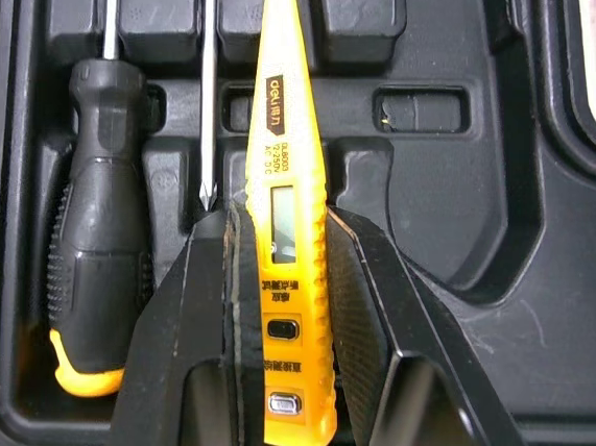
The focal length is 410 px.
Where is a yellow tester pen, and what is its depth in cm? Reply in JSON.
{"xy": [283, 170], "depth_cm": 9.8}
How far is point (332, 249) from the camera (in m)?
0.089
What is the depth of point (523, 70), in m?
0.109
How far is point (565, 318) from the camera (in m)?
0.106
